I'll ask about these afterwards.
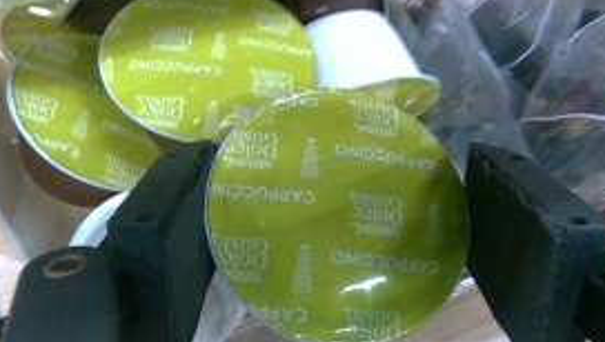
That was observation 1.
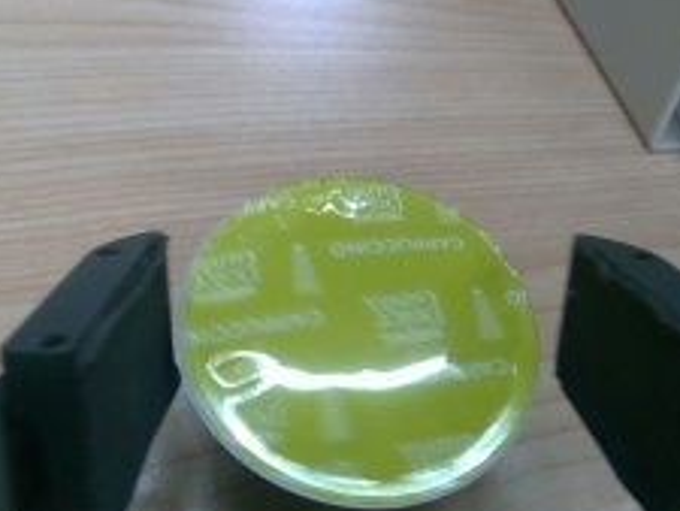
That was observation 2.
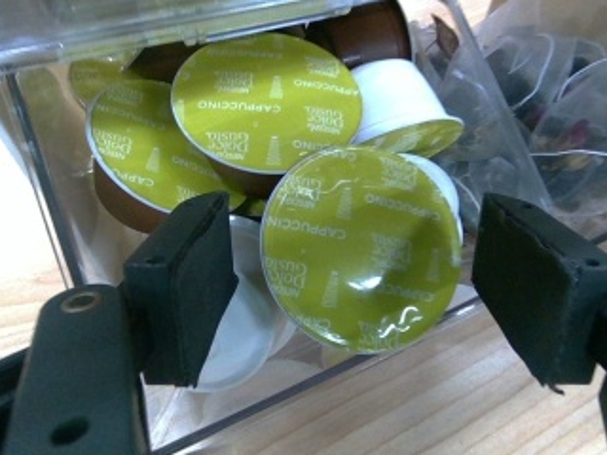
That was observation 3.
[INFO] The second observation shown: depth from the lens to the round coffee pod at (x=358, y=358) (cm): 9.2
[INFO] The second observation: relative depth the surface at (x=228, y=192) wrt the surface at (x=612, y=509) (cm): 3.1
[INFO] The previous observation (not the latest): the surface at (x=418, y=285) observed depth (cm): 10.0
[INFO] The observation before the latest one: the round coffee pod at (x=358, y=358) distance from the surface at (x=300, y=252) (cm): 1.9
